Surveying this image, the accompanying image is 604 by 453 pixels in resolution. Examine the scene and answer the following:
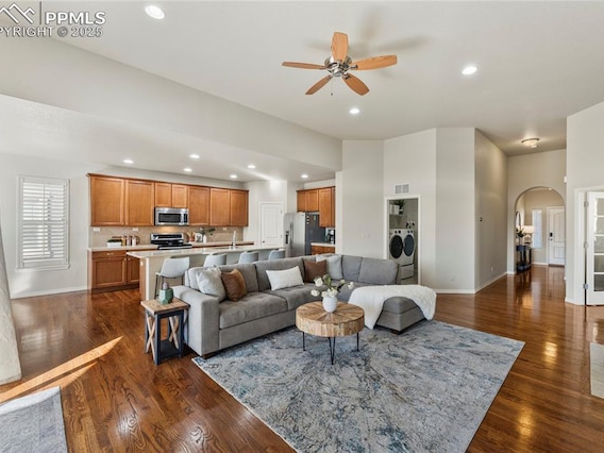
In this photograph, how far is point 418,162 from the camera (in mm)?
6006

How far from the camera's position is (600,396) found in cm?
234

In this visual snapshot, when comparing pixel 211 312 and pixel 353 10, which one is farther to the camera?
pixel 211 312

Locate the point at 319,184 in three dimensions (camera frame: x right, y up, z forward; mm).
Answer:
(519, 1195, 8236)

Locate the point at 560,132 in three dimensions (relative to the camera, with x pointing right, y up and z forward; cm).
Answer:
(542, 197, 585)

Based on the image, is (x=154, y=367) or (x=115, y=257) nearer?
(x=154, y=367)

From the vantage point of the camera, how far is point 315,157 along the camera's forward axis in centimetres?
586

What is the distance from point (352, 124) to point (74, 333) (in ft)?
17.6

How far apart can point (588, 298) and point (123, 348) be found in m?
7.14

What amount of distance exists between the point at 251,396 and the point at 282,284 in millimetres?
1911

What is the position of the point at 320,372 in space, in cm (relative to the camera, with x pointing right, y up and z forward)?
(18, -139, 275)

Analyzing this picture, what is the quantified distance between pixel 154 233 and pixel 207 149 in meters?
3.62

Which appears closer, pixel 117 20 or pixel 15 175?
pixel 117 20

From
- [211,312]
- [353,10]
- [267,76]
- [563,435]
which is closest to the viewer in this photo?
[563,435]

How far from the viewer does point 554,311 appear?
15.0 feet

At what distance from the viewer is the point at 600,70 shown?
3.48 m

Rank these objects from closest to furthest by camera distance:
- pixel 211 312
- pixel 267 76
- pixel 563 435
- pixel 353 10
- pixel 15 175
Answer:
1. pixel 563 435
2. pixel 353 10
3. pixel 211 312
4. pixel 267 76
5. pixel 15 175

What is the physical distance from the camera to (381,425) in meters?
2.02

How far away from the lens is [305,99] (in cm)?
434

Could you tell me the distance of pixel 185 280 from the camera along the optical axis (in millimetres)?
3913

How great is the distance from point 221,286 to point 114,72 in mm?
2785

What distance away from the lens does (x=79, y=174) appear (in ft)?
20.7

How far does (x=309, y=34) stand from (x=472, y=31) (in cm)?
158
